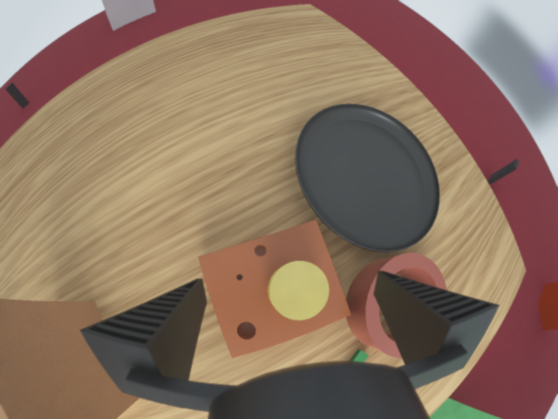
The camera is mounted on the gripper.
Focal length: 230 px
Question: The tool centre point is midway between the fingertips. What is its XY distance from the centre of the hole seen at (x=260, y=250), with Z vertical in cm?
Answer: 4

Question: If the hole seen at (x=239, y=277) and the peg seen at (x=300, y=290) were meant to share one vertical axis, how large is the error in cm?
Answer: 5

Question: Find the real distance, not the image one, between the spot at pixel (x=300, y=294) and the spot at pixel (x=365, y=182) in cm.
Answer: 16

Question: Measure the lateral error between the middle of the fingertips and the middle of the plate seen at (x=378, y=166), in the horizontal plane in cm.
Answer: 18

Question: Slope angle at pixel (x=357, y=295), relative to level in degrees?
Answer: 90

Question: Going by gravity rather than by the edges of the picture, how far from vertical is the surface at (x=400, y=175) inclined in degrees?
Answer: 90

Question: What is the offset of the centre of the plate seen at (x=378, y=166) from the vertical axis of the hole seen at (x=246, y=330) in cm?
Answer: 23

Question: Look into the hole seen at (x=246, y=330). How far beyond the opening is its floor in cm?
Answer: 1

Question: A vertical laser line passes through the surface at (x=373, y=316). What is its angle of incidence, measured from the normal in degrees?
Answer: 0

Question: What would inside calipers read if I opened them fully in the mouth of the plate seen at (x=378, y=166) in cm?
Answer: 20

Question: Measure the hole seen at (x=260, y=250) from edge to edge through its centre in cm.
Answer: 1

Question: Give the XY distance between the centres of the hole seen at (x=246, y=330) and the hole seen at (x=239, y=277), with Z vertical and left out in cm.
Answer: 5

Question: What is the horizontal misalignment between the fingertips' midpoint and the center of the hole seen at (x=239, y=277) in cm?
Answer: 4

